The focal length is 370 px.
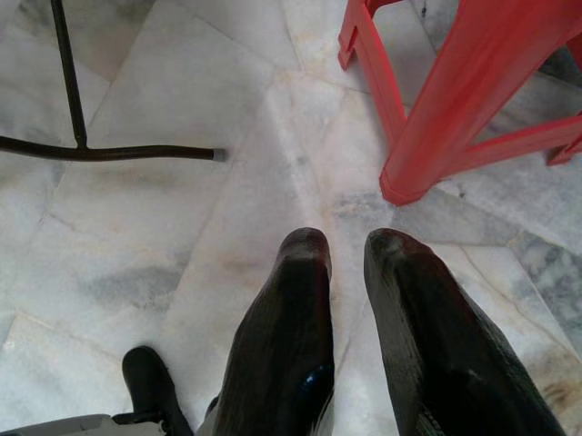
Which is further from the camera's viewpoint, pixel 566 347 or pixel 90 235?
pixel 90 235

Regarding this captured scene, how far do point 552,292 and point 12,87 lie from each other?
117.4cm

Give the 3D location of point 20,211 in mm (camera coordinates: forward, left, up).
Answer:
(744, 554, 6)

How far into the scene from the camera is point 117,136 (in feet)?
2.48

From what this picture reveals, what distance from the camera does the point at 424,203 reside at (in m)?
0.67

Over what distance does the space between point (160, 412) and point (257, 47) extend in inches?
27.72

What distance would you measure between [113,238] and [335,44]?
1.925 ft

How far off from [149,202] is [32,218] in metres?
0.25

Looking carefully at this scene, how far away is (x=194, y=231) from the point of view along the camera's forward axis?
0.70m

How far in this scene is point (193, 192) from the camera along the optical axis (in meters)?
0.71

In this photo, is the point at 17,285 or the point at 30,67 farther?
the point at 30,67

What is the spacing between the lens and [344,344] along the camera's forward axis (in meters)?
0.64

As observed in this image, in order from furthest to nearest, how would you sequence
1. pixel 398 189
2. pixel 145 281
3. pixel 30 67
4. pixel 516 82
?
1. pixel 30 67
2. pixel 145 281
3. pixel 398 189
4. pixel 516 82

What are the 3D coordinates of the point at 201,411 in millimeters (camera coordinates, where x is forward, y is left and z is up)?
(629, 157, -338)

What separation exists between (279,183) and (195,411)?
429 mm

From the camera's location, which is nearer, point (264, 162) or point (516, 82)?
point (516, 82)

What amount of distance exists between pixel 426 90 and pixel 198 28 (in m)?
0.57

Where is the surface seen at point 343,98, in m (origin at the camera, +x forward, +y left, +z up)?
(0.724, -0.099, 0.228)

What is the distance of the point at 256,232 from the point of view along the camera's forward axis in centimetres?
68.5

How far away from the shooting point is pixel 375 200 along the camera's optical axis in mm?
680

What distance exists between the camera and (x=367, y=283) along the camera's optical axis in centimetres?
9.8

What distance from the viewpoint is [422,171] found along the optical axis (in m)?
0.53

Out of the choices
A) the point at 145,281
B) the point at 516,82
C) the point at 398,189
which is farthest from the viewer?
the point at 145,281
